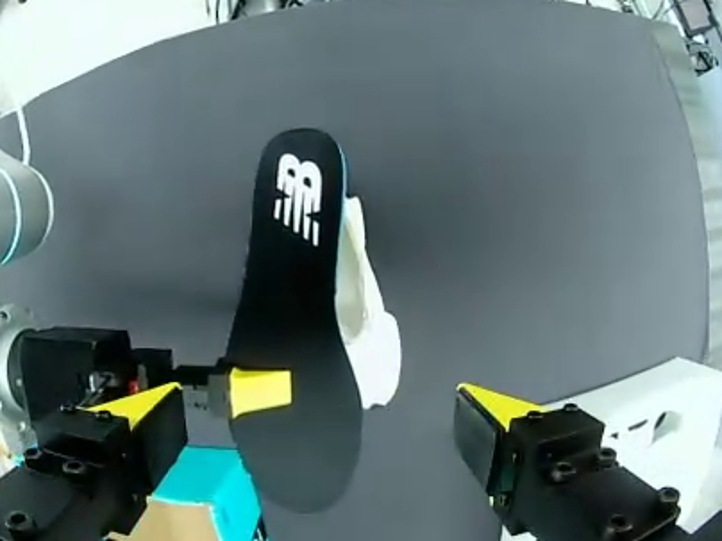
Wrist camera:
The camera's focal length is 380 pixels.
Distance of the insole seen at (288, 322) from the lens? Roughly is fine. 23 cm.
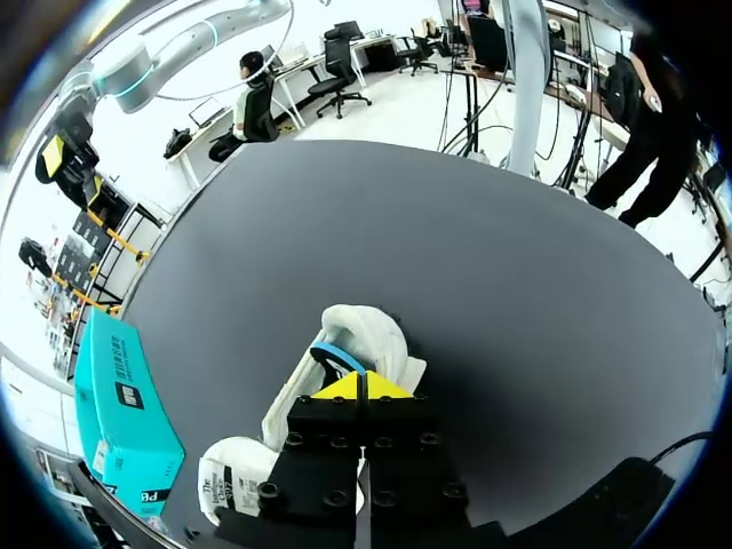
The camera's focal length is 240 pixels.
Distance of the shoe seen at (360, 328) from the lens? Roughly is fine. 15 cm.
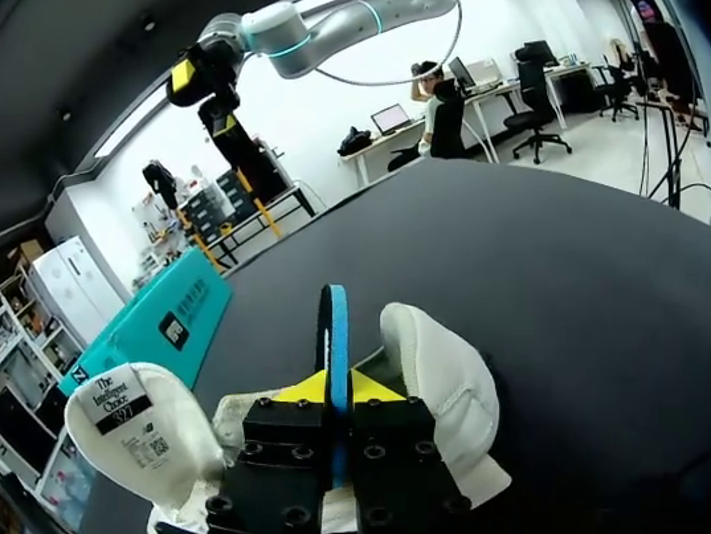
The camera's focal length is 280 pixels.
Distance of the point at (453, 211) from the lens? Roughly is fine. 44 cm.
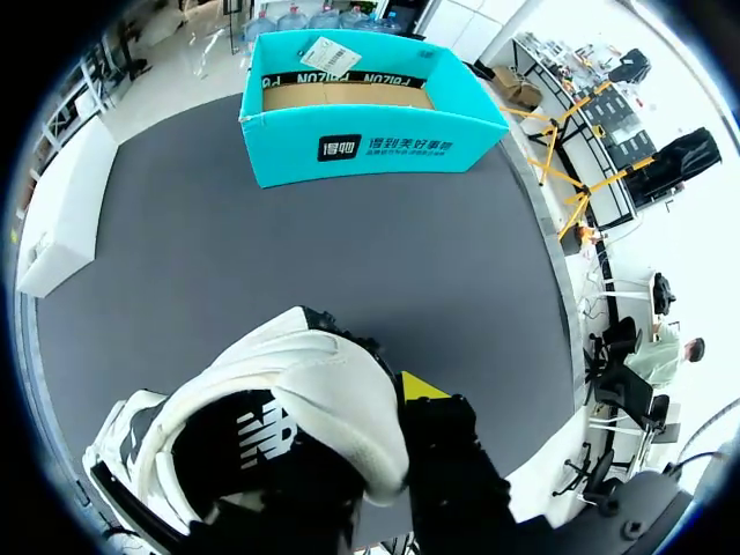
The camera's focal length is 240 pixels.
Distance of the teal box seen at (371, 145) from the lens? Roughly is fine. 31 cm.
